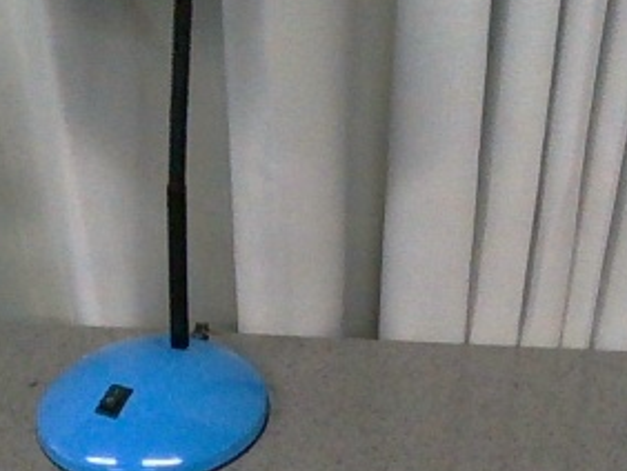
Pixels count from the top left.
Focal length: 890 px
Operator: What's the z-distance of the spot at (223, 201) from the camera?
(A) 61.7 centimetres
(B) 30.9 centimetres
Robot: (A) 61.7 centimetres
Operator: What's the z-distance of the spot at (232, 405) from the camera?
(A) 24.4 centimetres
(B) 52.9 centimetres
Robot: (B) 52.9 centimetres
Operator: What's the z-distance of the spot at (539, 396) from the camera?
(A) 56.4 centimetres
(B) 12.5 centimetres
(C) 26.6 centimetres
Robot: (A) 56.4 centimetres
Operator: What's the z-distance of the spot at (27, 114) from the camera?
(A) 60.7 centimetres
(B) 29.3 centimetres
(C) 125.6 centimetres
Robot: (A) 60.7 centimetres
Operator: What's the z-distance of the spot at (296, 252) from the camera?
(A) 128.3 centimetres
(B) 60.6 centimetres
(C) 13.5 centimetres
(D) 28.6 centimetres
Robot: (B) 60.6 centimetres
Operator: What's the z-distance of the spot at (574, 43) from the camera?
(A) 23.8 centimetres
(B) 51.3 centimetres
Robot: (B) 51.3 centimetres
